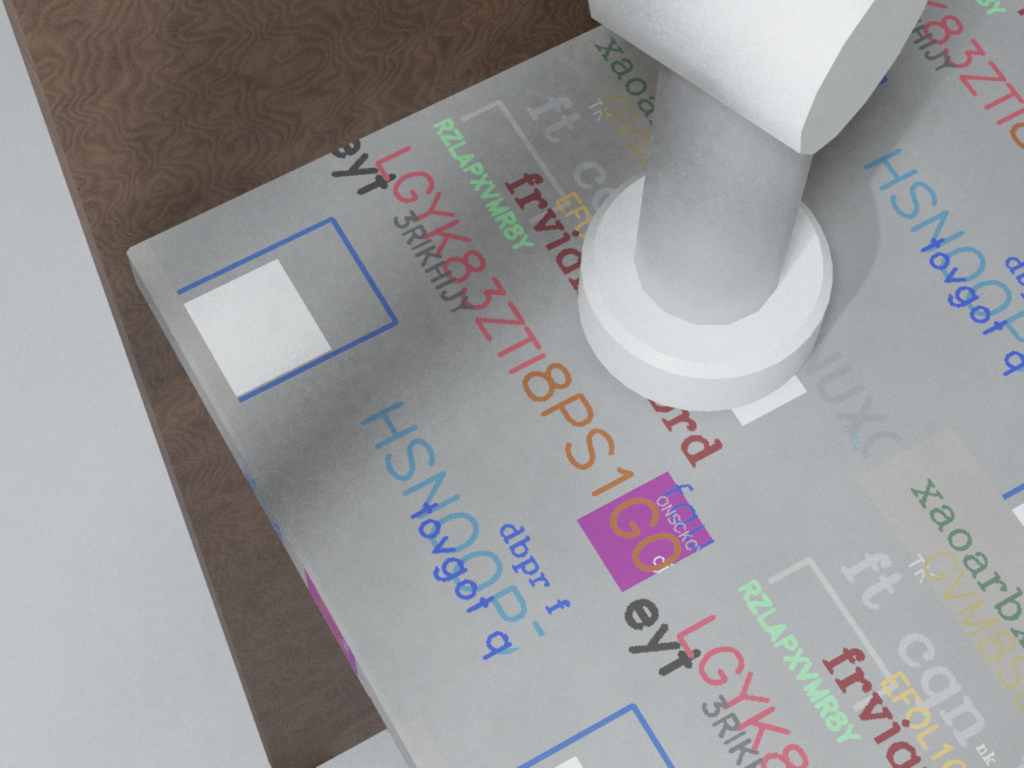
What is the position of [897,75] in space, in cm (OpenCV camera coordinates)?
(15.4, -12.3, 82.0)

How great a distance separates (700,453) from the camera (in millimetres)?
747

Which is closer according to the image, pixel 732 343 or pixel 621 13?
pixel 621 13

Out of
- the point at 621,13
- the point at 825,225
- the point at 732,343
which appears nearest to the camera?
the point at 621,13

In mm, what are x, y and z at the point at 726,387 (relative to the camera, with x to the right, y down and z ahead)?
(77, 1, 733)

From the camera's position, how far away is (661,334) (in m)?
0.729

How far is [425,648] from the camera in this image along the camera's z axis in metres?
0.713

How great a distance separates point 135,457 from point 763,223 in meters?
0.992

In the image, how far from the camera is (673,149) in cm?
64.6

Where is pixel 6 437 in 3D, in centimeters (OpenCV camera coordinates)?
(-39.1, 4.1, 158.9)

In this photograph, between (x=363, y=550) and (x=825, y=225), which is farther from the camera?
(x=825, y=225)

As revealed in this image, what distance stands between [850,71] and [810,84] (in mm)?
24

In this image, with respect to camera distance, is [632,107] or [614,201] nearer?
[614,201]

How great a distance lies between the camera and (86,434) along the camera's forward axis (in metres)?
1.591

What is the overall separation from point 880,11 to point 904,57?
0.266 metres

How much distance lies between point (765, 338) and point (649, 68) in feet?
0.483

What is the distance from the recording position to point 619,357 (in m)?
0.740

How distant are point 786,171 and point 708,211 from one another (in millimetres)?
30

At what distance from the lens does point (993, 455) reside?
0.748m

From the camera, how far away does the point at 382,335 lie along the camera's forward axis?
76.6 centimetres

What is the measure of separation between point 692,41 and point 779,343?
177 millimetres

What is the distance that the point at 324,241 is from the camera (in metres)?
0.784

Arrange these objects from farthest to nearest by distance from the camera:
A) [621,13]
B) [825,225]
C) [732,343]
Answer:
1. [825,225]
2. [732,343]
3. [621,13]
